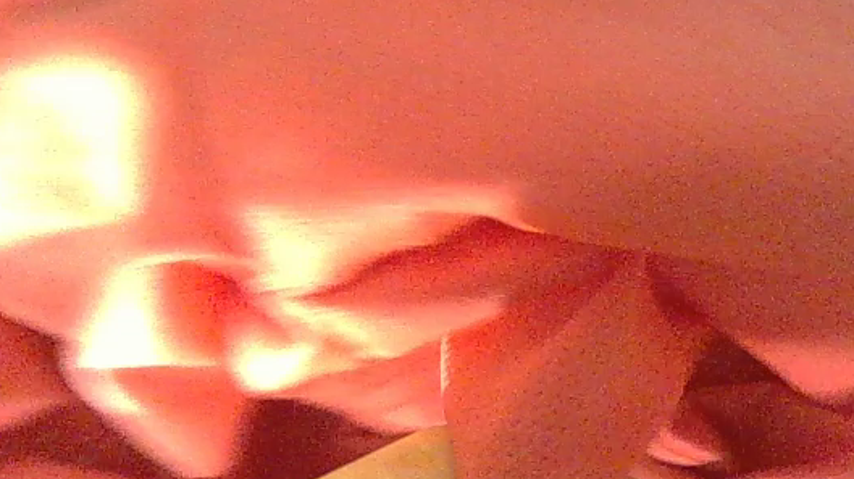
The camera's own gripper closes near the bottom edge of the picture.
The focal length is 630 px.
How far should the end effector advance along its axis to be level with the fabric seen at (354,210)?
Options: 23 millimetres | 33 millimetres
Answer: 23 millimetres
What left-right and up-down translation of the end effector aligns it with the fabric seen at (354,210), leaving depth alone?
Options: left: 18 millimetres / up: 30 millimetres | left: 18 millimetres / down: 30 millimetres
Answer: left: 18 millimetres / up: 30 millimetres
